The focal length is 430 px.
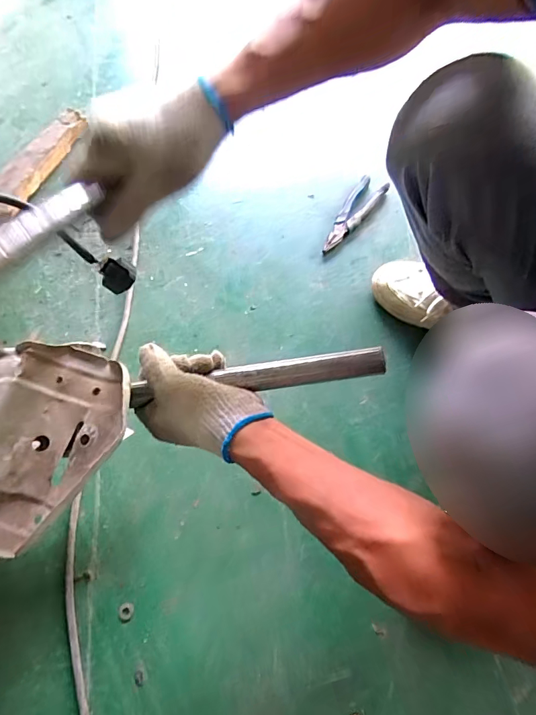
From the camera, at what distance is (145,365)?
1.322ft

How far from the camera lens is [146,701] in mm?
521

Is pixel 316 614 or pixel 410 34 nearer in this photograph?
pixel 410 34

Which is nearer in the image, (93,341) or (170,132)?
(170,132)

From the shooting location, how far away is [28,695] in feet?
1.73

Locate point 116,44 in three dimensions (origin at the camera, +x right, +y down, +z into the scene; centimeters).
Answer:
(-37.0, -76.3, 105.0)

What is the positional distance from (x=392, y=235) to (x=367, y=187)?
4.30 inches

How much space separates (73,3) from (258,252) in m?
0.90

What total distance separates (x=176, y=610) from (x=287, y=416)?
302mm

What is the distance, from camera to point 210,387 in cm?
37.4

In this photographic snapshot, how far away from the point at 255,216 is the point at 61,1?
856 millimetres

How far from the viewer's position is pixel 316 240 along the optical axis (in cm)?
79.1

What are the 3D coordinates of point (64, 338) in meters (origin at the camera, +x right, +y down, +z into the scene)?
(-0.344, -0.032, 0.726)

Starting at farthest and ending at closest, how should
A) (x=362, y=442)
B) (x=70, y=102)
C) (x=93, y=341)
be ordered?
(x=70, y=102), (x=93, y=341), (x=362, y=442)

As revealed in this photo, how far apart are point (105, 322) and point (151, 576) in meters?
0.41

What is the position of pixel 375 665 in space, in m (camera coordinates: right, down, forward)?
(0.133, 0.382, 0.534)

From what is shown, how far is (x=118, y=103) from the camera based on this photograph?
103.5 centimetres

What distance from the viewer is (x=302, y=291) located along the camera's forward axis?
0.75 metres

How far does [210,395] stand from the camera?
0.37 m

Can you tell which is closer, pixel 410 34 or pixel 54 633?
pixel 410 34

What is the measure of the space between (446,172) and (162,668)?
627 mm

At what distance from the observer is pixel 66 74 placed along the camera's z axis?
993 millimetres

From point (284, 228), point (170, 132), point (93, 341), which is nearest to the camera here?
point (170, 132)
